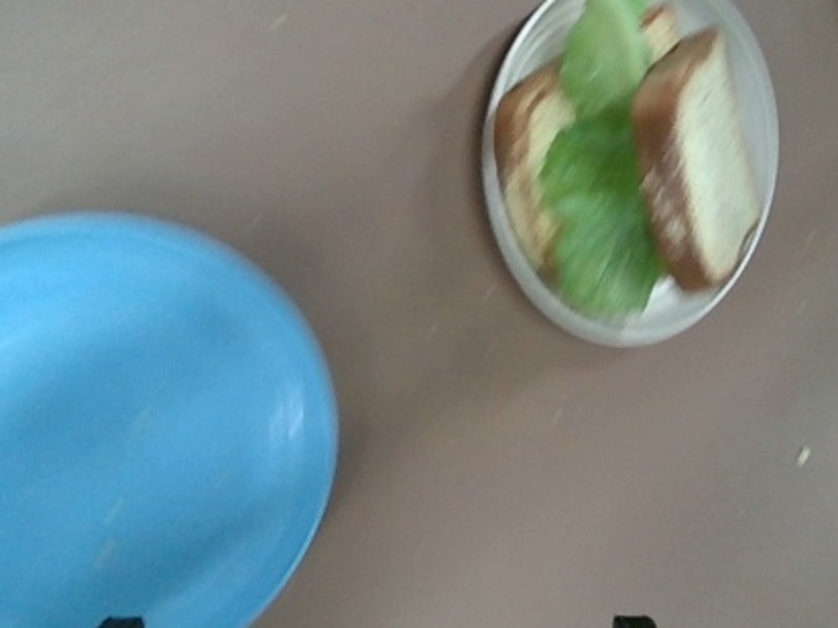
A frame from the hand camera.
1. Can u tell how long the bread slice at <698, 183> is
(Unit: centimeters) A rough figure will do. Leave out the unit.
11
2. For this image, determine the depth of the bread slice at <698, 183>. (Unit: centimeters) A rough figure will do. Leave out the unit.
34
